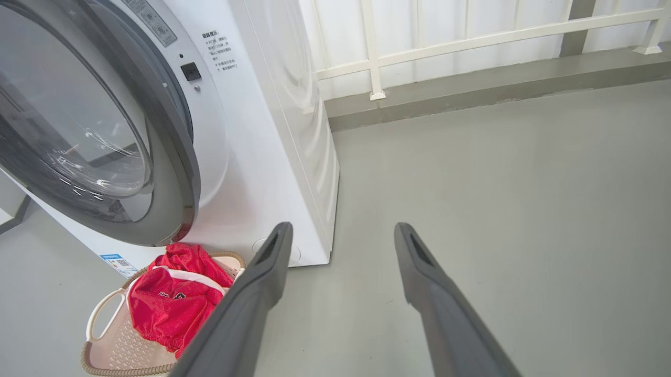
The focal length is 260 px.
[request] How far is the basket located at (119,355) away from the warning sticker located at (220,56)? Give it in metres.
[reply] 0.57 metres
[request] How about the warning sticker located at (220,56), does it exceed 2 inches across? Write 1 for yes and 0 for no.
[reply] 0
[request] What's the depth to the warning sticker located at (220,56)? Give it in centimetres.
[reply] 33 centimetres
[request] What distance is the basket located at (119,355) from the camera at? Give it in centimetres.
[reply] 47 centimetres
